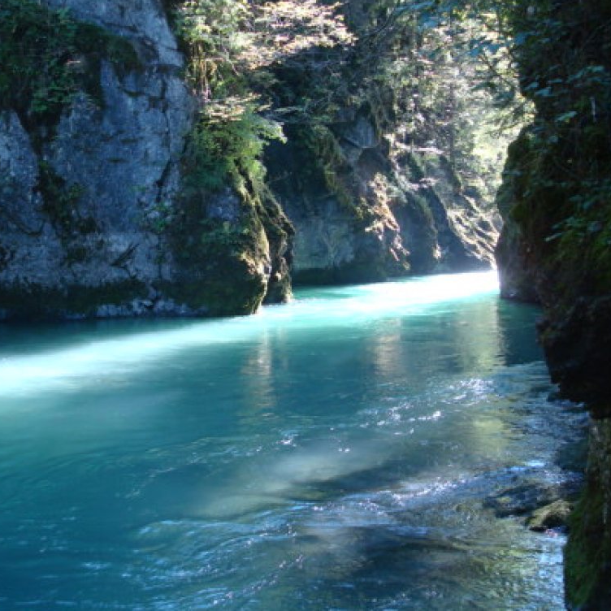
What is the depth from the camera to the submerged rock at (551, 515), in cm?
448.4
